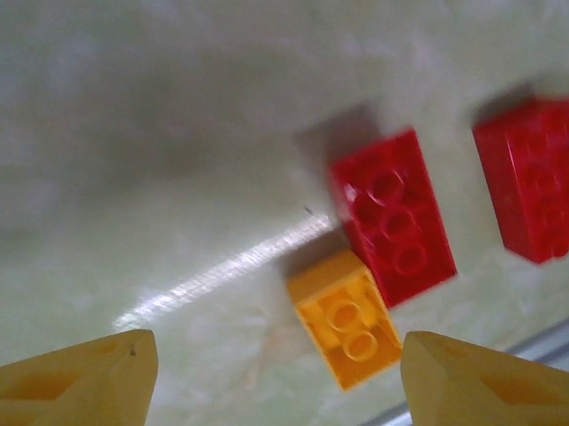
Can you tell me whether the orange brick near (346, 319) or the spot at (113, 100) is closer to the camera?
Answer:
spot at (113, 100)
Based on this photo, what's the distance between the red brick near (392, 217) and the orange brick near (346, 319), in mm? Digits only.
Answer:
44
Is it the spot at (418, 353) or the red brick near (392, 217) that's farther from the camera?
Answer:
red brick near (392, 217)
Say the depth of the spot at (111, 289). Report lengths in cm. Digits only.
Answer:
14.9
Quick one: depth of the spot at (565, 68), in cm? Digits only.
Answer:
16.1
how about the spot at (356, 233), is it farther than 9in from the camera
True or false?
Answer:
false
